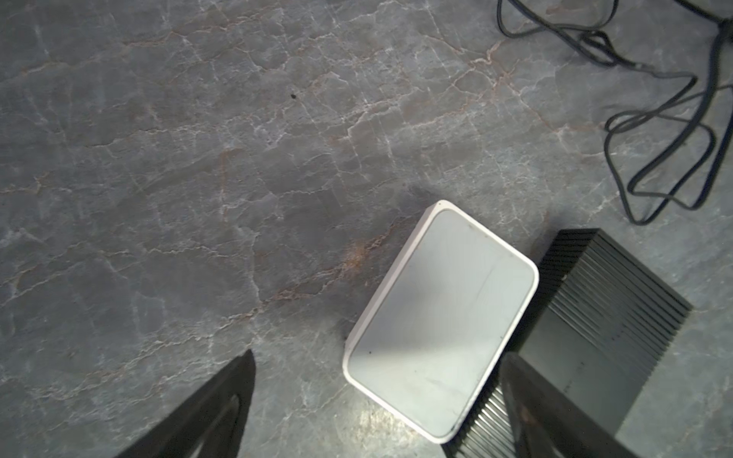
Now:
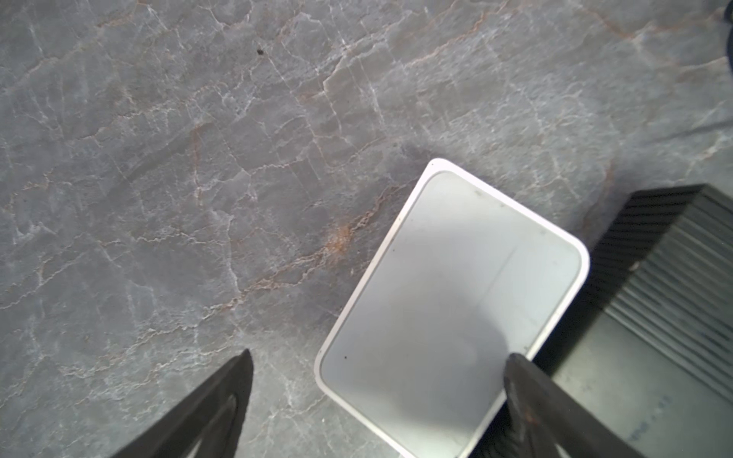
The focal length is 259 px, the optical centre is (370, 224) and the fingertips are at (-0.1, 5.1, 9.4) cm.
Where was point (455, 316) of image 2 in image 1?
[454, 317]
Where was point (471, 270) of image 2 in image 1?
[465, 282]
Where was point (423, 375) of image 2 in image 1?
[430, 363]
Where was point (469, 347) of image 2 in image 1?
[464, 340]
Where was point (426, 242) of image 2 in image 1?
[434, 261]
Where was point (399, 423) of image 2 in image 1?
[411, 403]
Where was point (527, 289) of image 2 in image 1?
[501, 295]
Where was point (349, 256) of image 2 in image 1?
[364, 270]
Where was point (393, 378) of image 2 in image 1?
[407, 367]
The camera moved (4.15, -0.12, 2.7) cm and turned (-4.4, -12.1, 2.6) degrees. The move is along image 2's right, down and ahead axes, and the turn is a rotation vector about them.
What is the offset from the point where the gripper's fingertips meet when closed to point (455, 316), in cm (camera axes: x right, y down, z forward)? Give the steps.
Same point in image 1: (454, 317)
Lens distortion: small
Without the rotation = (454, 317) rotated by (4.4, 12.1, -2.6) degrees = (521, 298)
Shift in x = 521 - 455 = 66 px
Pixels from centre = 521 - 370 = 151 px
Depth = (focal length · move right - pixels from centre · move ahead) / shift = (259 · 4.15 - 151 · 2.7) / 66 = (1074.85 - 407.7) / 66 = 667.15 / 66 = 10.1 cm
Right of the camera ≈ 3.3 cm
Down from the camera ≈ 3.3 cm
Offset = (right, down, depth) - fingertips = (3.3, 3.3, 10.1) - (-0.1, 5.1, 9.4) = (3.4, -1.8, 0.7) cm
Would closing now pinch that exact spot? maybe
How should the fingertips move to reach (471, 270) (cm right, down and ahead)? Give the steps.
Same point in image 1: (465, 282)
Lens distortion: small
Without the rotation = (465, 282) rotated by (4.4, 12.1, -2.6) degrees = (534, 260)
Shift in x = 534 - 471 = 63 px
Pixels from centre = 534 - 370 = 164 px
Depth = (focal length · move right - pixels from centre · move ahead) / shift = (259 · 4.15 - 164 · 2.7) / 63 = (1074.85 - 442.8) / 63 = 632.05 / 63 = 10.0 cm
Right of the camera ≈ 3.9 cm
Down from the camera ≈ 1.6 cm
Offset = (right, down, depth) - fingertips = (3.9, 1.6, 10.0) - (-0.1, 5.1, 9.4) = (4.0, -3.5, 0.6) cm
Would closing now pinch that exact spot? no
